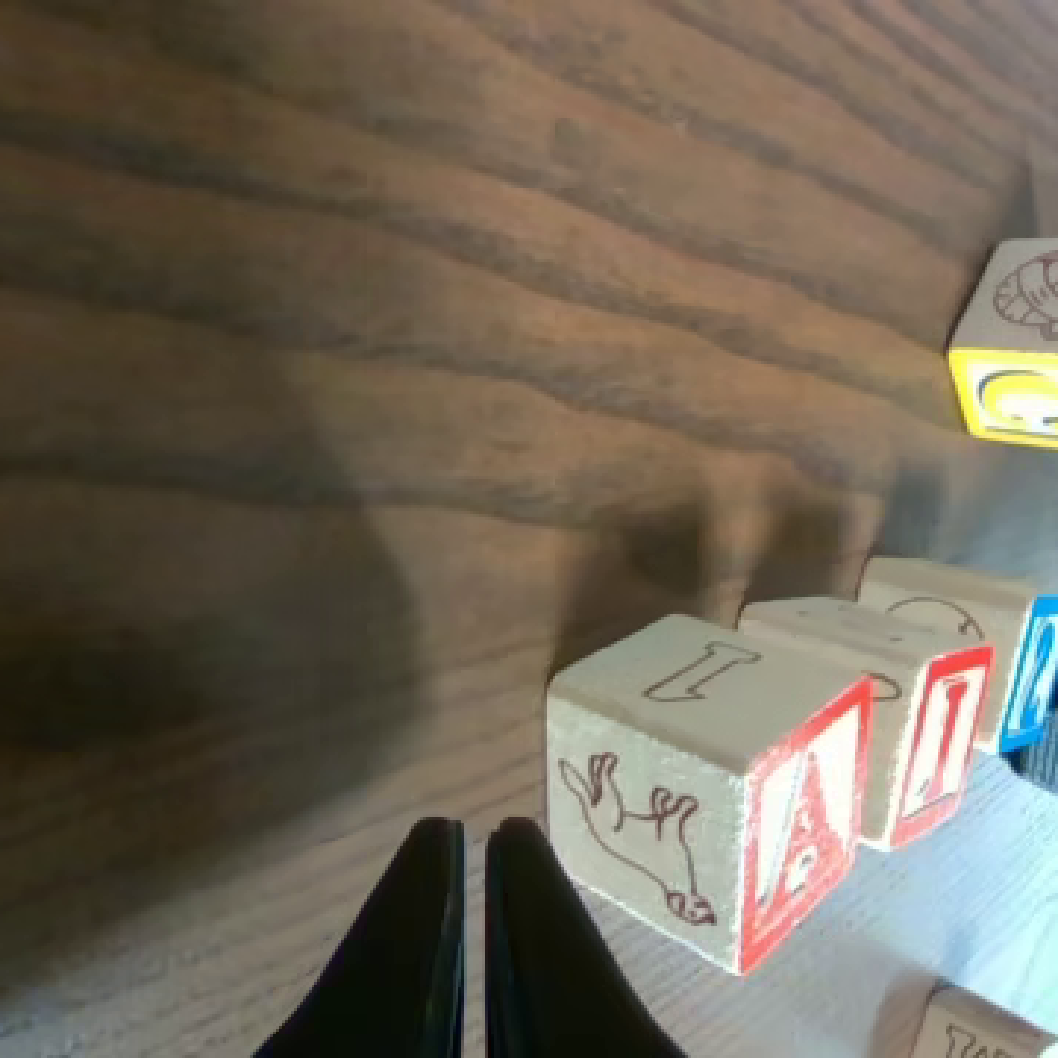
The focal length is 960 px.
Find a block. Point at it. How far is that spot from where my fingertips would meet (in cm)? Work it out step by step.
Where the fingertips would meet: at (460, 867), depth ≈ 9.5 cm
Block: at (706, 724), depth ≈ 11.1 cm
Ahead = object depth - fingertip depth = 11.1 - 9.5 = 1.6 cm
Right of the fingertips ≈ 2.9 cm
Down from the fingertips ≈ -1.1 cm
Distance = √(ahead² + right² + down²) = √(1.6² + 2.9² + (-1.1)²) = 3.5 cm
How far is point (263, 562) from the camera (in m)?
0.092
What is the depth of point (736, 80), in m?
0.127
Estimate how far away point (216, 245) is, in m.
0.082
